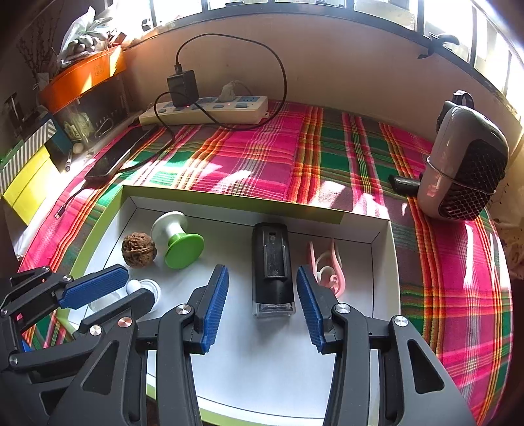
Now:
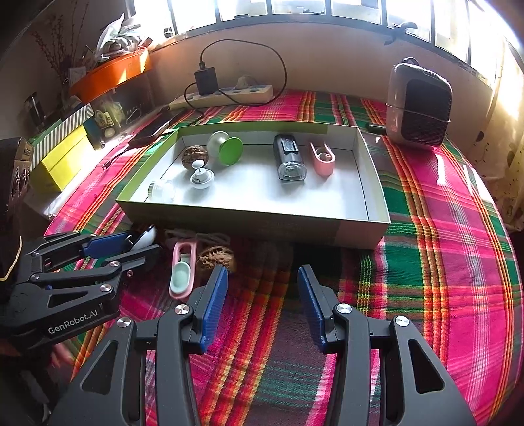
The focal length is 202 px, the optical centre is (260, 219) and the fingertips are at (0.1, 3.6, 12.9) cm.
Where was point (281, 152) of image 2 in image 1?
[259, 273]
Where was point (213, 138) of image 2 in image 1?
[161, 224]
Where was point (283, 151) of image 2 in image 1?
[264, 274]
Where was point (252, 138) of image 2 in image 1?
[223, 216]
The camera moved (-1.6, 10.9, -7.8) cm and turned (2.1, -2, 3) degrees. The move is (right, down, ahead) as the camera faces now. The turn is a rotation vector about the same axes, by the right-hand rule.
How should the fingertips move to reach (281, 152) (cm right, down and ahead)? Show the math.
In image 1: (259, 273)
Lens distortion: small
Without the rotation = (259, 273) rotated by (-2.1, 2, -3) degrees = (269, 281)
Parallax in y = 281 - 152 = 129 px
Pixels from centre = 281 - 219 = 62 px
Depth = (focal length * move down - pixels from centre * move ahead) / parallax = (202 * 10.9 - 62 * (-7.8)) / 129 = (2201.8 - (-483.6)) / 129 = 2685.4 / 129 = 20.8 cm
Right of the camera: about 2.2 cm
Down from the camera: about -7.2 cm
Offset = (right, down, depth) - fingertips = (2.2, -7.2, 20.8) - (0.1, 3.6, 12.9) = (2.1, -10.8, 7.9) cm
Is that point where the fingertips would close? no
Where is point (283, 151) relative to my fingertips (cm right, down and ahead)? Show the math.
In image 1: (264, 274)
Lens distortion: small
Without the rotation = (264, 274) rotated by (-2.1, 2, -3) degrees = (274, 282)
Parallax in y = 282 - 151 = 131 px
Pixels from centre = 282 - 219 = 63 px
Depth = (focal length * move down - pixels from centre * move ahead) / parallax = (202 * 10.9 - 63 * (-7.8)) / 131 = (2201.8 - (-491.4)) / 131 = 2693.2 / 131 = 20.6 cm
Right of the camera: about 2.4 cm
Down from the camera: about -7.3 cm
Offset = (right, down, depth) - fingertips = (2.4, -7.3, 20.6) - (0.1, 3.6, 12.9) = (2.3, -10.9, 7.7) cm
Is that point where the fingertips would close? no
